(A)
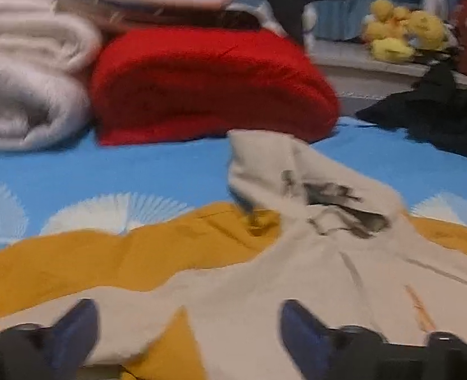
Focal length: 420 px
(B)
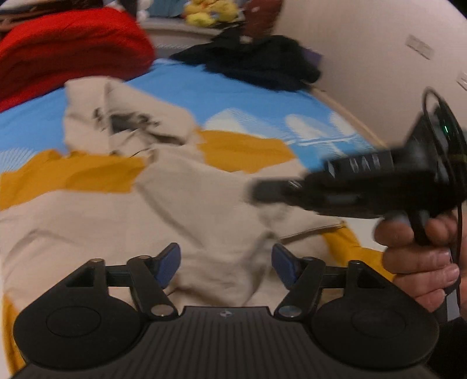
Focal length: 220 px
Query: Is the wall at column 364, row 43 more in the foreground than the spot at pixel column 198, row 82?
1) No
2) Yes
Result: 1
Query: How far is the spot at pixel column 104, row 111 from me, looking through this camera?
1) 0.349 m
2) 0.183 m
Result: 1
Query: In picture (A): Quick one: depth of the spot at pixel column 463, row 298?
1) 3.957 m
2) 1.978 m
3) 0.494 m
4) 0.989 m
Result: 3
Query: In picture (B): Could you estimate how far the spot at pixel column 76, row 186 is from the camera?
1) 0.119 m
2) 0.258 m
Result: 2
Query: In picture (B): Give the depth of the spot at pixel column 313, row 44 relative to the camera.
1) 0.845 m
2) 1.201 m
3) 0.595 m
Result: 2
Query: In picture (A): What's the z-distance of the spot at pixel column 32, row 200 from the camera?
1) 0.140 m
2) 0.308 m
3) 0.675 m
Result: 3
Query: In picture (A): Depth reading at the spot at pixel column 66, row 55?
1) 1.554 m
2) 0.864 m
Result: 2
